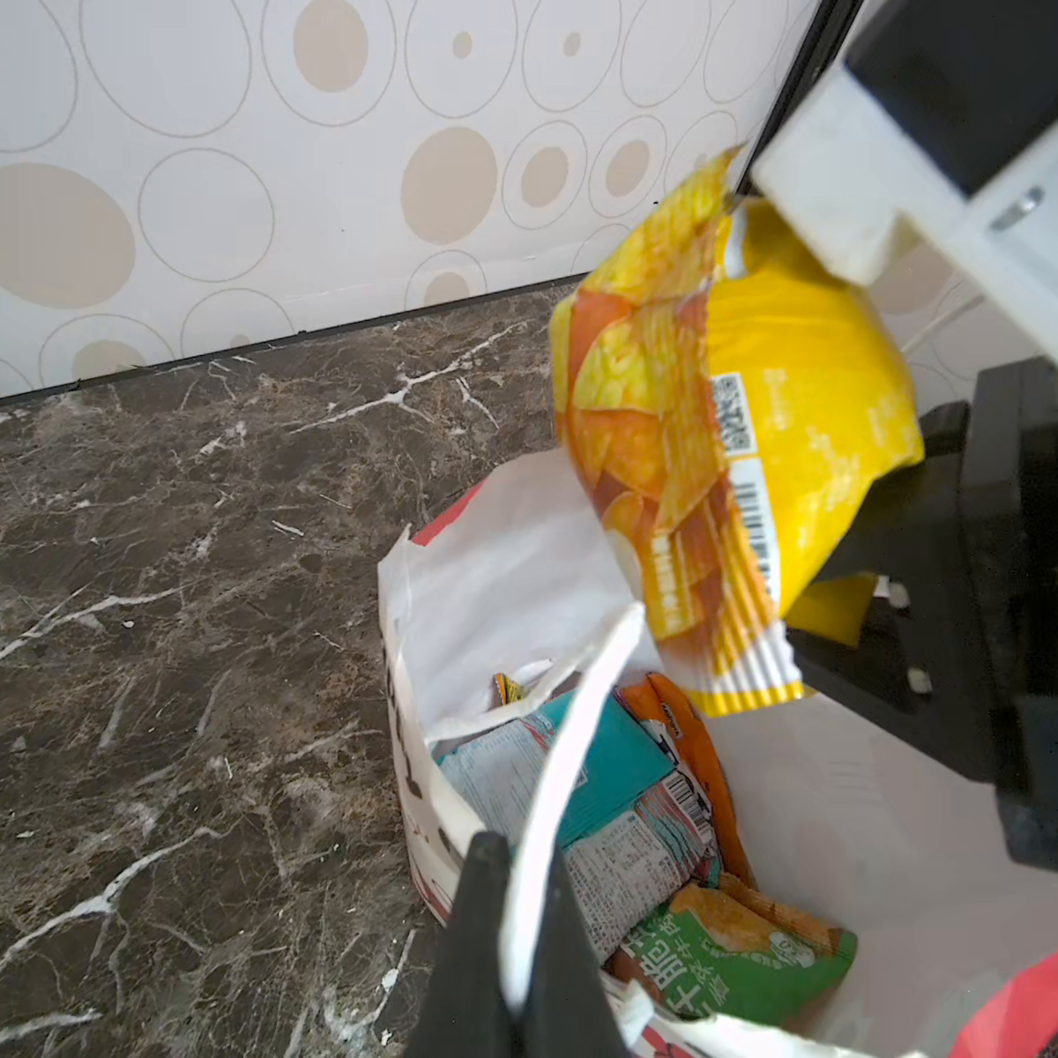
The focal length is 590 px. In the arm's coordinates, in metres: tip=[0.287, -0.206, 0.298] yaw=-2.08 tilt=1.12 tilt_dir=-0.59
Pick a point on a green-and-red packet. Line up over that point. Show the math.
Green-and-red packet: at (743, 962)
Where the gripper would land: (418, 968)
Error right in the image ≈ 0.142 m
Error up in the image ≈ -0.002 m
Image right, in the arm's axes = (cos(yaw), sin(yaw)) = (cos(-2.08), sin(-2.08)) = (-0.487, -0.873)
Image up, in the arm's axes = (-sin(yaw), cos(yaw)) = (0.873, -0.487)
Move = error right · image right + error up · image up = 0.142 · (-0.487, -0.873) + (-0.002) · (0.873, -0.487) = (-0.071, -0.123) m
New position = tip + move = (0.287, -0.206) + (-0.071, -0.123) = (0.216, -0.329) m
Distance to move = √((-0.071)² + (-0.123)²) = 0.142 m
Already lined up (within 0.02 m)? 0.142 ≥ 0.02, so no
